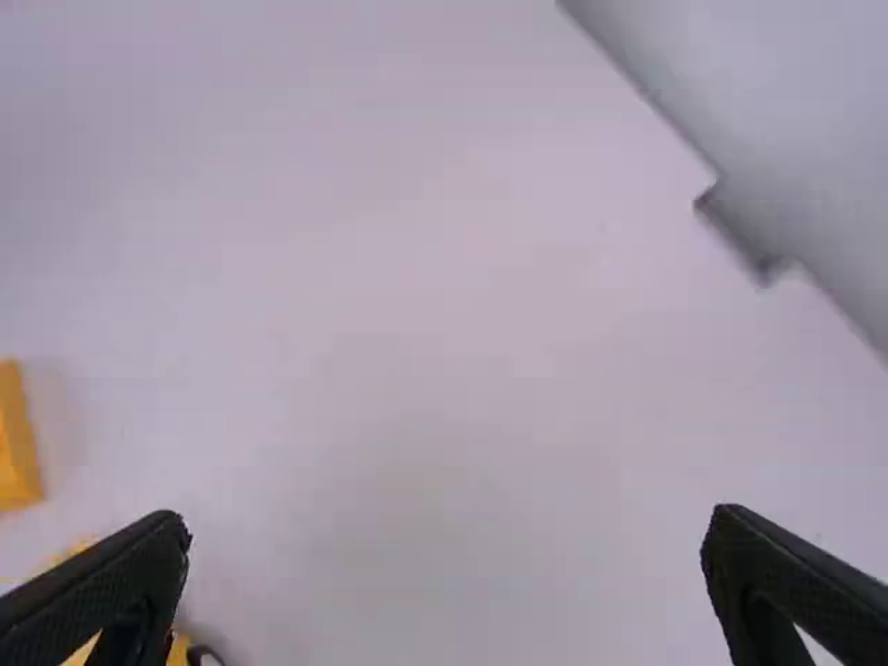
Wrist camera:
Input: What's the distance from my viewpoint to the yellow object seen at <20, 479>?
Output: About 21.2 centimetres.
